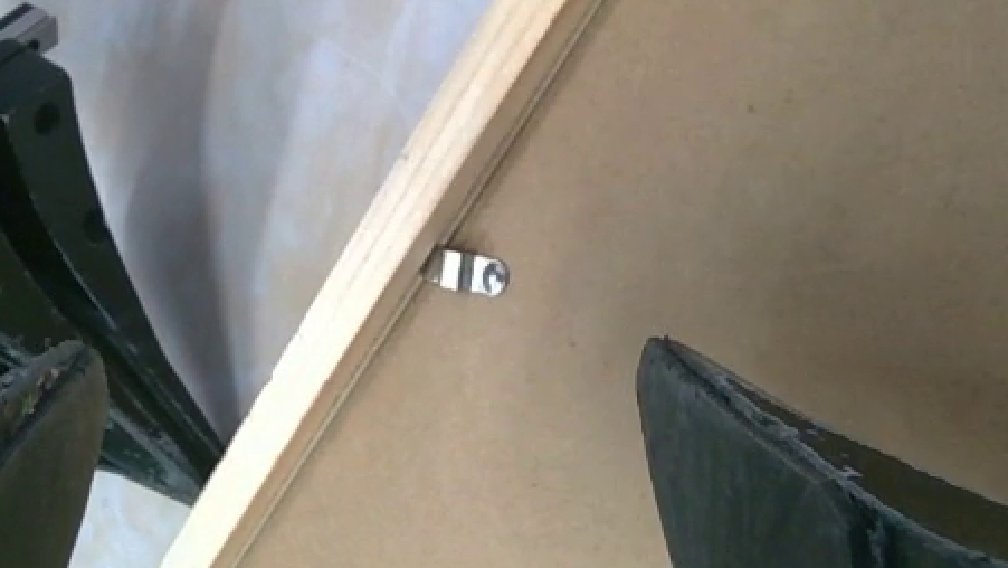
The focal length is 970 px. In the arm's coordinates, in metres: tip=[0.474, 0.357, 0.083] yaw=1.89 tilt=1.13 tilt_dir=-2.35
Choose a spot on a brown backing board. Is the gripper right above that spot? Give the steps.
Brown backing board: at (919, 159)
Going straight down, the gripper lands at: (566, 348)
Error right in the picture ~ 0.065 m
Error up in the picture ~ 0.030 m
Picture right, in the arm's axes = (cos(yaw), sin(yaw)) = (cos(1.89), sin(1.89)) = (-0.314, 0.949)
Picture up, in the arm's axes = (-sin(yaw), cos(yaw)) = (-0.949, -0.314)
Move = error right * picture right + error up * picture up = 0.065 * (-0.314, 0.949) + 0.030 * (-0.949, -0.314) = (-0.049, 0.052) m
New position = tip + move = (0.474, 0.357) + (-0.049, 0.052) = (0.425, 0.409) m
Distance to move = sqrt((-0.049)**2 + 0.052**2) = 0.071 m
Lined up (within 0.02 m)? 0.071 >= 0.02, so no
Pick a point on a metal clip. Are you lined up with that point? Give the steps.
Metal clip: at (463, 271)
Going straight down, the gripper lands at: (566, 348)
Error right in the picture ~ -0.022 m
Error up in the picture ~ 0.014 m
Picture right, in the arm's axes = (cos(yaw), sin(yaw)) = (cos(1.89), sin(1.89)) = (-0.314, 0.949)
Picture up, in the arm's axes = (-sin(yaw), cos(yaw)) = (-0.949, -0.314)
Move = error right * picture right + error up * picture up = -0.022 * (-0.314, 0.949) + 0.014 * (-0.949, -0.314) = (-0.006, -0.025) m
New position = tip + move = (0.474, 0.357) + (-0.006, -0.025) = (0.468, 0.332) m
Distance to move = sqrt((-0.006)**2 + (-0.025)**2) = 0.026 m
Lined up (within 0.02 m)? 0.026 >= 0.02, so no
